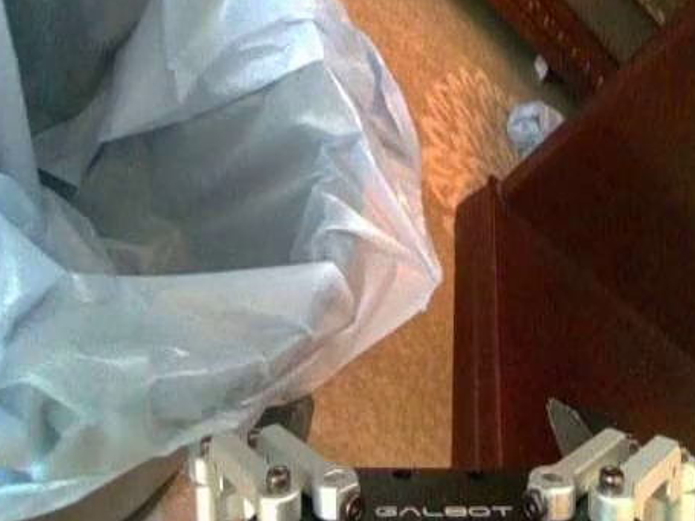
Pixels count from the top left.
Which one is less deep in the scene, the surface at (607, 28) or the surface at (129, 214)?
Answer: surface at (129, 214)
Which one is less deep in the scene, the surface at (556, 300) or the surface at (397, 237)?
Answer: surface at (397, 237)
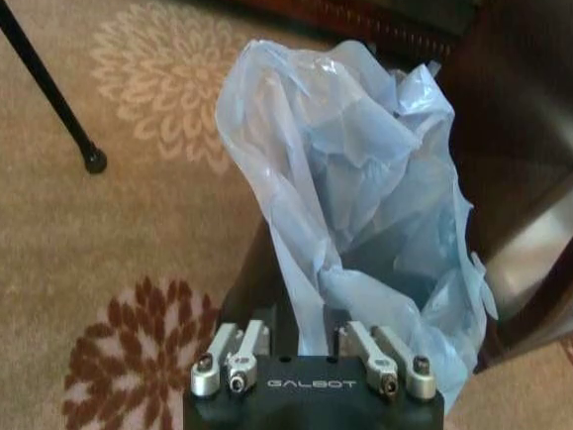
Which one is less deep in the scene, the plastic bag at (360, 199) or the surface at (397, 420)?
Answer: surface at (397, 420)
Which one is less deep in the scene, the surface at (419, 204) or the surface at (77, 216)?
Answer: surface at (419, 204)
